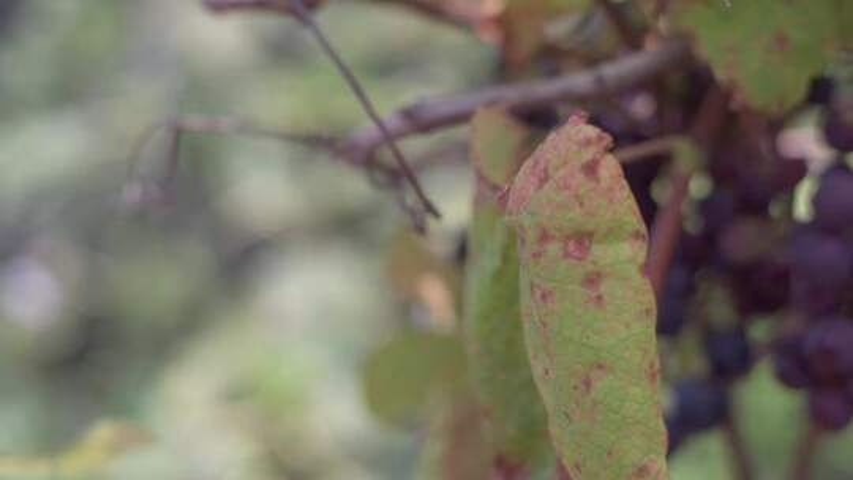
Check the length of the dark purple grape at (x=675, y=300). Report lengths in millimetres. Just the number.
16
what is distance of the thin twig at (x=522, y=97) to the camera
Report lengths in millimetres. Just the number.
567
How wide is the vine stem at (x=645, y=149), for grasping purposes? Report lengths in millimetres. Just the number.
3
How far away does the vine stem at (x=645, y=149) sit from the point where this was shot? Report lengths in millimetres. Just the number.
556
